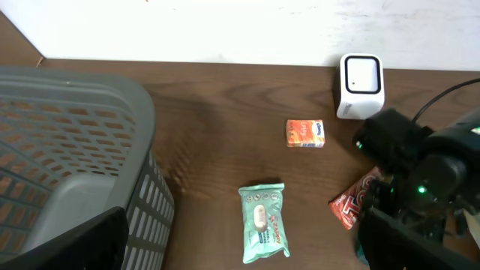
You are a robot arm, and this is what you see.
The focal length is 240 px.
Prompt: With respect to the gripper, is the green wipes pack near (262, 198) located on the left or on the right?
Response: The green wipes pack near (262, 198) is positioned to the gripper's right.

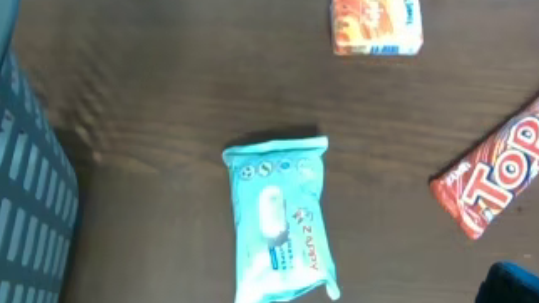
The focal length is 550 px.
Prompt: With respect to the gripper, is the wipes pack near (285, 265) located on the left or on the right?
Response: The wipes pack near (285, 265) is positioned to the gripper's right.

